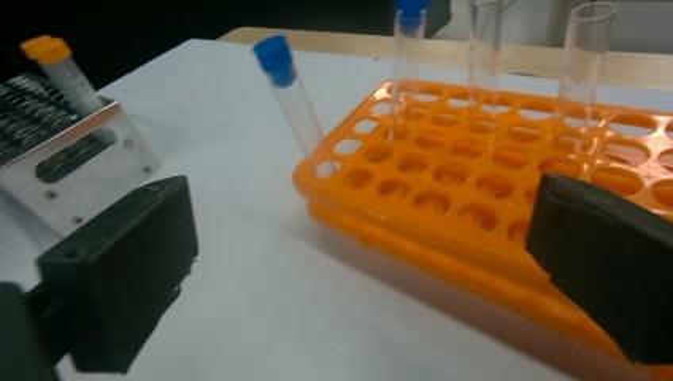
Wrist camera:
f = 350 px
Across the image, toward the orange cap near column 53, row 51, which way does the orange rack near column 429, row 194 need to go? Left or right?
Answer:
left
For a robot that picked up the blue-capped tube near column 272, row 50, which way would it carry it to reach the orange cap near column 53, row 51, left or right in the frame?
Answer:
left
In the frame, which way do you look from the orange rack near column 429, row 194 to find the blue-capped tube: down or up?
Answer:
up
